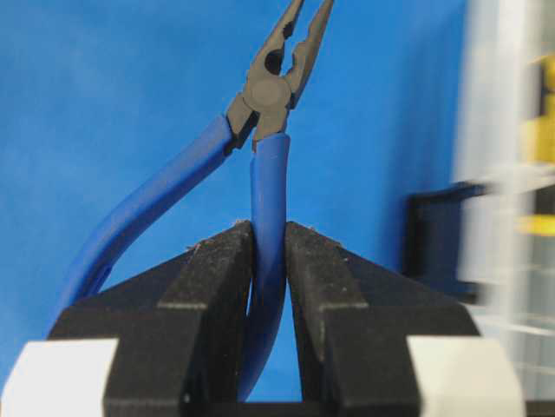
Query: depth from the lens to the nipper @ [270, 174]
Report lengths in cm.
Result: ~13.6 cm
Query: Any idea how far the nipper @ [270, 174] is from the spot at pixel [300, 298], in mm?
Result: ~33 mm
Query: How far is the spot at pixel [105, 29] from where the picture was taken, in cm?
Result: ~30.0 cm
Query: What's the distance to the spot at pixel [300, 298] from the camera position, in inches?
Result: ~4.6 in
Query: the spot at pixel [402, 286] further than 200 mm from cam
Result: No
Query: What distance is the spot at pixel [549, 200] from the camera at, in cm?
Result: ~26.8 cm
